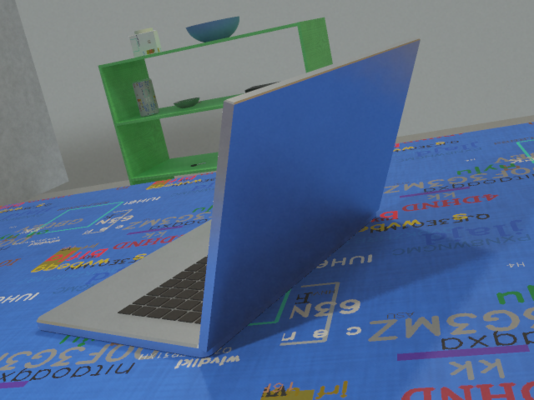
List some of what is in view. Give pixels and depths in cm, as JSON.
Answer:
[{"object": "laptop", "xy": [264, 209], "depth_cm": 46.8}]

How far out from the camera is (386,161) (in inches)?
26.81

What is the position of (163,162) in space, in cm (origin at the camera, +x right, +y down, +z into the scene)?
(-39.3, -14.5, 236.5)

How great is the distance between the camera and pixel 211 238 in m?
0.428

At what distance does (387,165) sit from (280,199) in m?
0.241

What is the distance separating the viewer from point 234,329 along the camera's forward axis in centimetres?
49.9

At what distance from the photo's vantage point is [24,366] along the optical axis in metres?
0.531

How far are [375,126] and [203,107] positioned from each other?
4.755ft

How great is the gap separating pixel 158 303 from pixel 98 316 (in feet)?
0.189

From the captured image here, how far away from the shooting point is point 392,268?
1.869 ft

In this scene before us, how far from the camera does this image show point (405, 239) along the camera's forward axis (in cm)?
63.3

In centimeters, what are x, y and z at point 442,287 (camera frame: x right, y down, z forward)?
(14.5, 7.3, 51.1)

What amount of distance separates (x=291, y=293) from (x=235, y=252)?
12.8 cm

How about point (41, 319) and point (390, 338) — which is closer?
point (390, 338)

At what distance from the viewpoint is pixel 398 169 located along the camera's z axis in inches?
35.85

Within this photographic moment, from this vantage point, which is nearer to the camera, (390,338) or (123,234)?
(390,338)

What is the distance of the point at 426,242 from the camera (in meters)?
0.613

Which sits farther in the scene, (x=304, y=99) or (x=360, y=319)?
(x=360, y=319)
